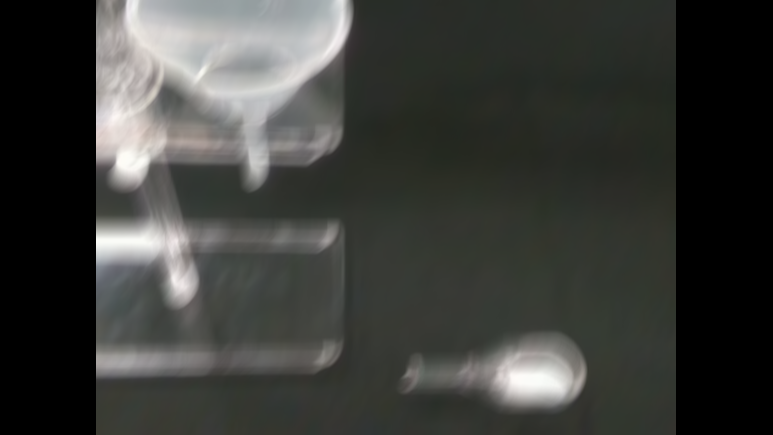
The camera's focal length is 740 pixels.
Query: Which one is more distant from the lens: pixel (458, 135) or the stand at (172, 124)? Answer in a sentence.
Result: That's pixel (458, 135).
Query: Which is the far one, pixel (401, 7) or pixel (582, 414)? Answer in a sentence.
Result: The farther one is pixel (401, 7).
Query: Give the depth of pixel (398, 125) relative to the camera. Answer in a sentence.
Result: Pixel (398, 125) sits about 23.2 inches away.
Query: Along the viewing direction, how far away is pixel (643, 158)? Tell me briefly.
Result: 22.9 inches.
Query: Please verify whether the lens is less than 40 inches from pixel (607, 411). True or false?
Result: true
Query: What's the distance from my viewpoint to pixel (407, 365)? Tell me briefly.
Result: 18.2 inches from the camera.
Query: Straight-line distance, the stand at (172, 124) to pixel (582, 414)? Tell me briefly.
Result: Estimated: 11.4 inches.
